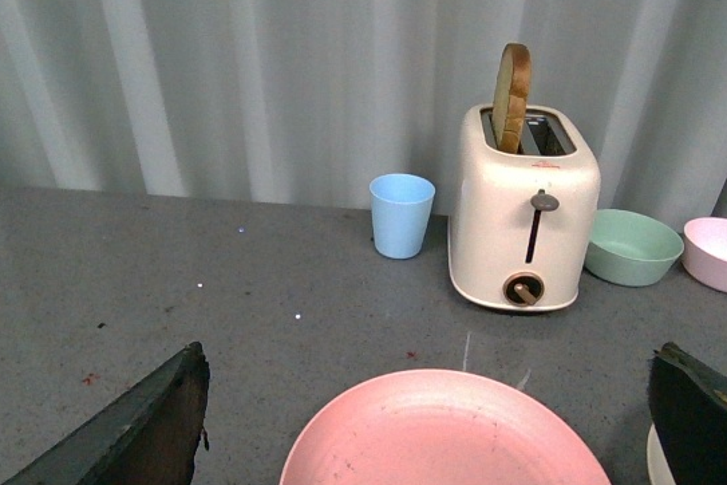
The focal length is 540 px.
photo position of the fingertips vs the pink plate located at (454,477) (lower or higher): higher
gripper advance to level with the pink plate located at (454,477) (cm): 18.3
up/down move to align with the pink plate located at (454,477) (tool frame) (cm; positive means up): -27.8
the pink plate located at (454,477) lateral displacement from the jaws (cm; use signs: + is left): -4.8
